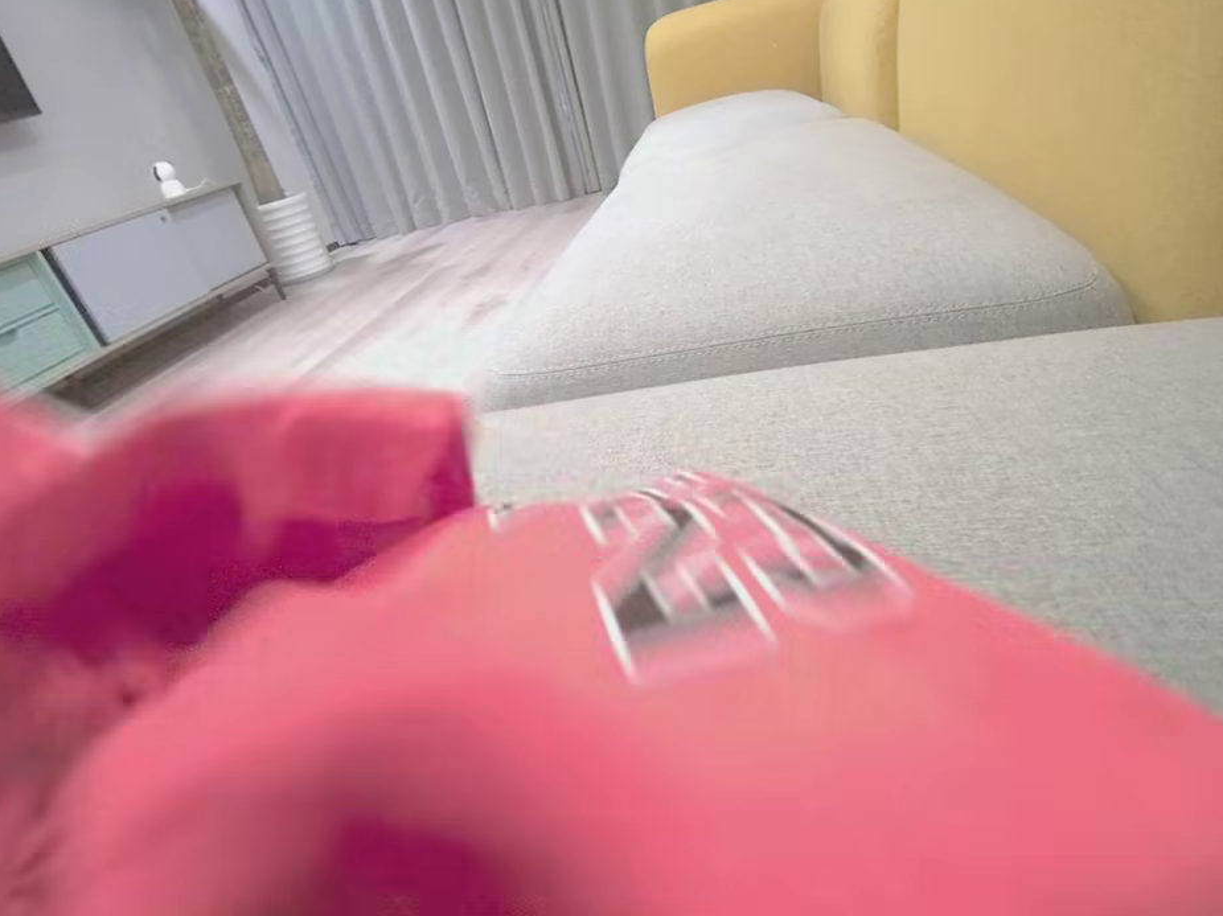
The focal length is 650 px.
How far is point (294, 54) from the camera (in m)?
3.235
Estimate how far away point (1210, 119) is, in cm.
41.9
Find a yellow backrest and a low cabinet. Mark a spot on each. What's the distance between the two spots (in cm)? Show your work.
Yellow backrest: at (1174, 138), depth: about 45.3 cm
Low cabinet: at (49, 296), depth: about 188.1 cm
Offset across the image: about 215.0 cm
Depth offset = 188.1 - 45.3 = 142.8 cm
Total distance = sqrt(offset across the image^2 + depth offset^2) = sqrt(215.0^2 + 142.8^2) = 258.1 cm
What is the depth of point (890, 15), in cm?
128.3
